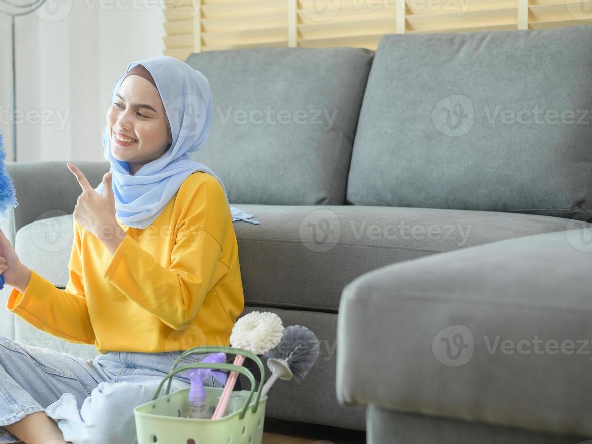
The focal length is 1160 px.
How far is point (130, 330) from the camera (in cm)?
270.4
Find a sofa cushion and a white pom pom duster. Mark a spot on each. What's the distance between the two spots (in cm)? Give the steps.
Sofa cushion: at (311, 245), depth ≈ 280.7 cm
White pom pom duster: at (252, 341), depth ≈ 235.9 cm
Gap in the image plane ≈ 25.2 cm
Depth gap = 280.7 - 235.9 = 44.8 cm
Distance = √(gap in the image plane² + depth gap²) = √(25.2² + 44.8²) = 51.4 cm
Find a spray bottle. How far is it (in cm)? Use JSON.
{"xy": [199, 386], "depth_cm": 242.3}
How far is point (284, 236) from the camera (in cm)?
285.1
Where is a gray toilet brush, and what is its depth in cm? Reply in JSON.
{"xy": [292, 356], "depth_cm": 239.4}
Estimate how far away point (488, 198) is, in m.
3.204
